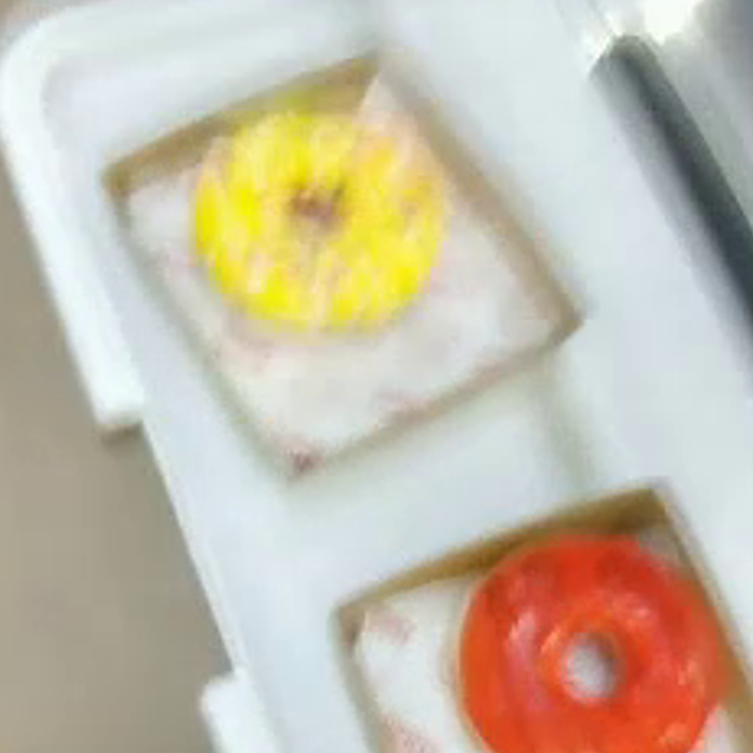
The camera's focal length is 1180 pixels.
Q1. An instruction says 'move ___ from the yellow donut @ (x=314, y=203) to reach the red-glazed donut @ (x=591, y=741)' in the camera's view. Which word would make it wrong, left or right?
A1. left

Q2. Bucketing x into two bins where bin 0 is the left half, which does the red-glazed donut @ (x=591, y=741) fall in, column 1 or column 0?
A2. column 1

